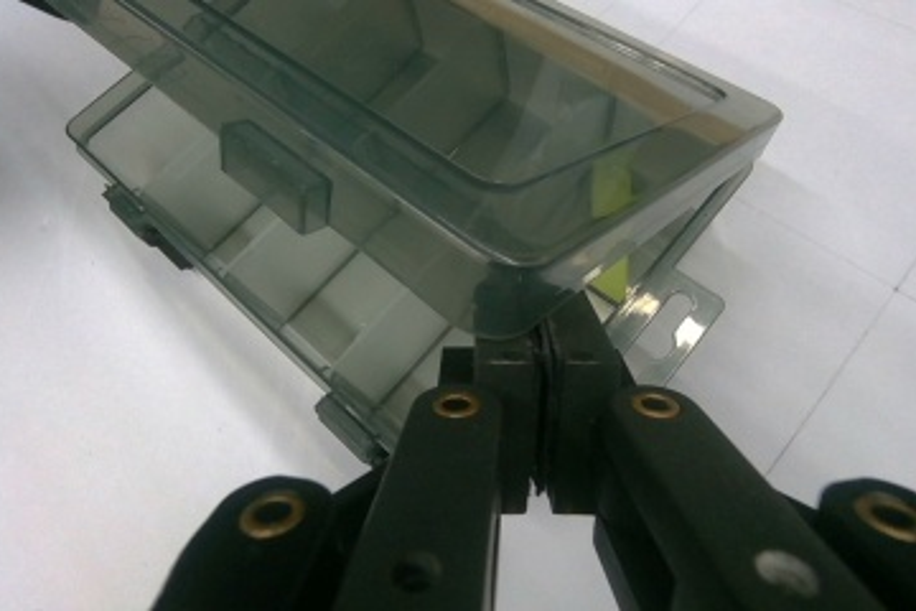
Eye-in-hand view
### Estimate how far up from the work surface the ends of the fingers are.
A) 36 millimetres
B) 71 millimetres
B

